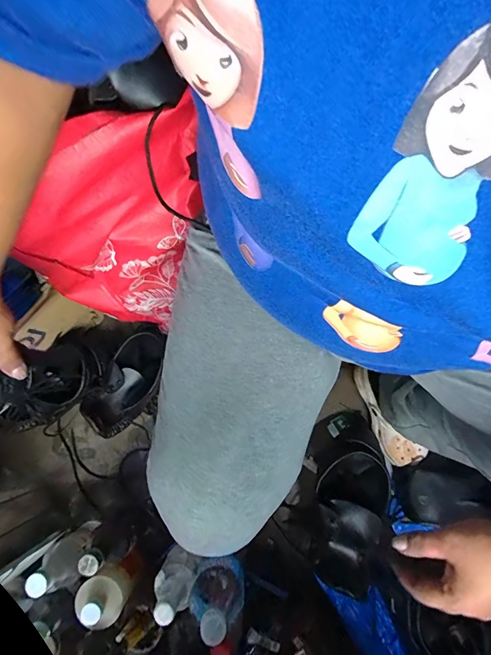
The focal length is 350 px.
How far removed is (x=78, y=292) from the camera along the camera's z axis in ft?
1.895

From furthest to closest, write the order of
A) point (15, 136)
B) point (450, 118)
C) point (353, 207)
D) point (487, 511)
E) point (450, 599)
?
point (487, 511)
point (450, 599)
point (15, 136)
point (353, 207)
point (450, 118)

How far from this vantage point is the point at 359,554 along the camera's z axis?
1.948ft

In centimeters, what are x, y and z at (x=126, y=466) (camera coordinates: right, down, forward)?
(-24.2, 28.2, 71.7)

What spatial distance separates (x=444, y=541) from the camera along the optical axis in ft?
1.047

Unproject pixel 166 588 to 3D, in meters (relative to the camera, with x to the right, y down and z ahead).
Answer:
(-0.119, 0.394, 0.532)

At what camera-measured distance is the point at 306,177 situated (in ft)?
0.449

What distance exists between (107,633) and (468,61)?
2.464ft

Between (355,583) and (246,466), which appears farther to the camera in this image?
(355,583)

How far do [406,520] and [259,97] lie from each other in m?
0.773

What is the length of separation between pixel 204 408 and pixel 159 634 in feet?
1.591

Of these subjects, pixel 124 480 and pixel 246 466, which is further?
pixel 124 480

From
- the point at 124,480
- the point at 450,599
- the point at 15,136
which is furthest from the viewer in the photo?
the point at 124,480

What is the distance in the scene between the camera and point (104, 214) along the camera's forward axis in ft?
1.431

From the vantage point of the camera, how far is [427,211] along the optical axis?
141 mm

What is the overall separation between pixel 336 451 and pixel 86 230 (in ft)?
1.802

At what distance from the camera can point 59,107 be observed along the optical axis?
0.880 ft

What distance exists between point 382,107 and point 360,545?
0.648 m

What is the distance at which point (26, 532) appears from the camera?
0.659m

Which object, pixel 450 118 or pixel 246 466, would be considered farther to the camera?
pixel 246 466

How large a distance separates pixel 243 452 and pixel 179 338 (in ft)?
0.406

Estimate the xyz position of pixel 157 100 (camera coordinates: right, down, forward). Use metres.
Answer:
(-0.088, -0.227, 0.353)

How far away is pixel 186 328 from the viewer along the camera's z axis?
0.343 metres
